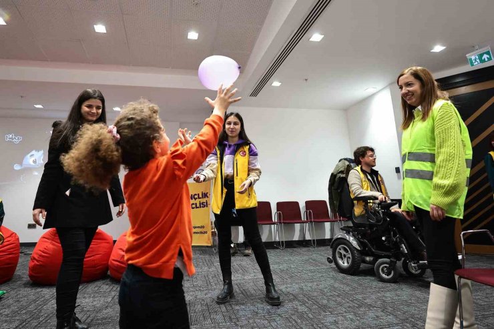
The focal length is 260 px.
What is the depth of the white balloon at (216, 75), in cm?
137.6
